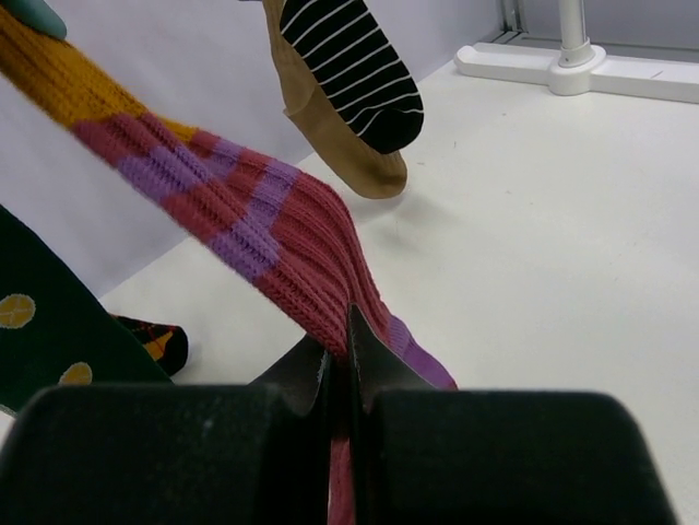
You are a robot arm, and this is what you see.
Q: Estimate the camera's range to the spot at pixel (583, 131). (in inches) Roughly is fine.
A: I'd estimate 16 inches.
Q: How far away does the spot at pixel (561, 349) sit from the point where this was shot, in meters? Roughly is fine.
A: Estimated at 0.27 meters.
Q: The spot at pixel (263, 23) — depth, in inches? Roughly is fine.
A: Approximately 21 inches.
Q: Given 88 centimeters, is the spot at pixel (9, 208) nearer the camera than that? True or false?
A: true
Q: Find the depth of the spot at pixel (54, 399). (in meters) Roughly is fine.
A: I'd say 0.03 meters.
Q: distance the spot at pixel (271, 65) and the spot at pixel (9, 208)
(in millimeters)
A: Just about 366 millimeters.
